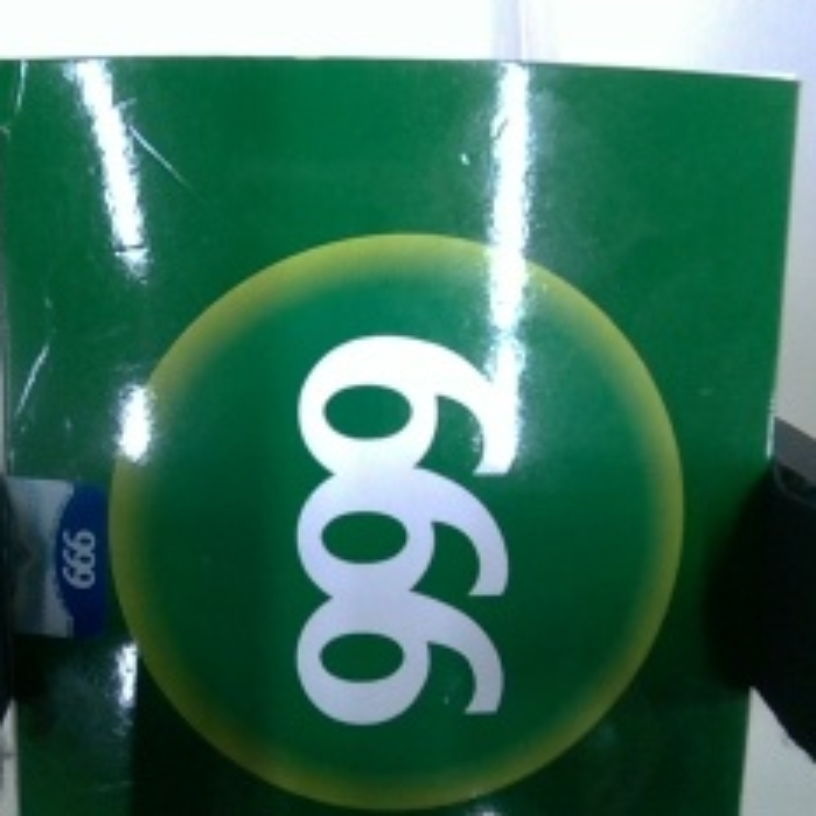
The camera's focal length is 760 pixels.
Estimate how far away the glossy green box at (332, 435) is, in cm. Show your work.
True size ~ 7.7 cm
Edge pixels: (6, 434), (766, 438)
Apparent size = sqrt((766 - 6)**2 + (438 - 434)**2) = 760 px
Depth = focal length * true size / apparent size = 760 * 7.7 / 760 = 7.7 cm
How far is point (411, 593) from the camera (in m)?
0.076
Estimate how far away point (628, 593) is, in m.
0.078
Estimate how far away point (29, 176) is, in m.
0.070
